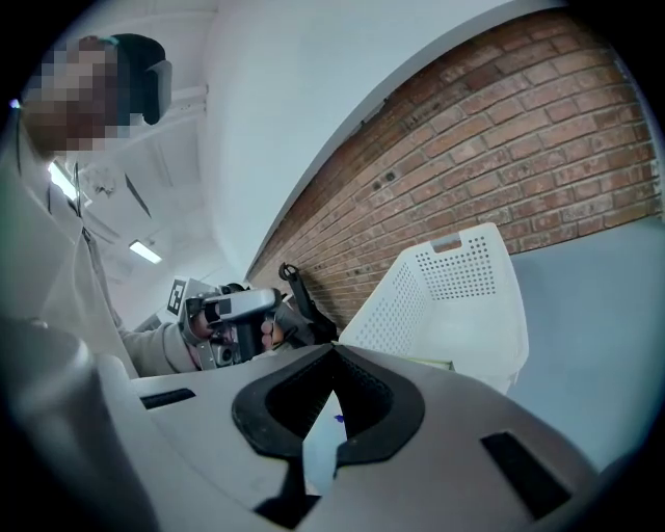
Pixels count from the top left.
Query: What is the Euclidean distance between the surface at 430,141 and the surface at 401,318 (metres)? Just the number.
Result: 0.55
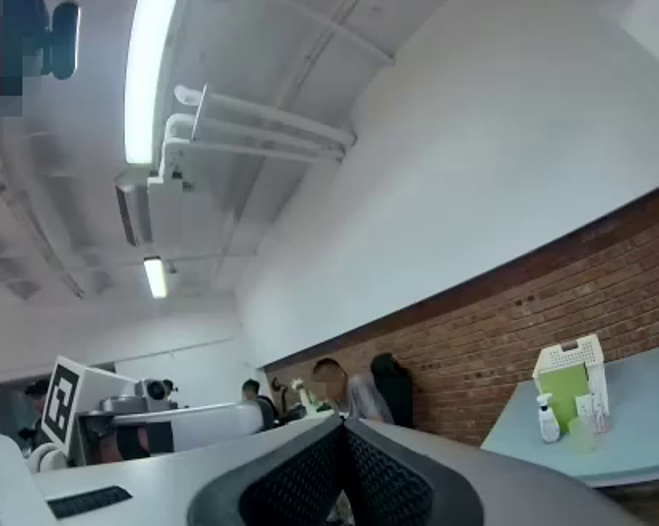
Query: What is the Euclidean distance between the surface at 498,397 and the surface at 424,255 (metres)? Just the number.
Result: 1.00
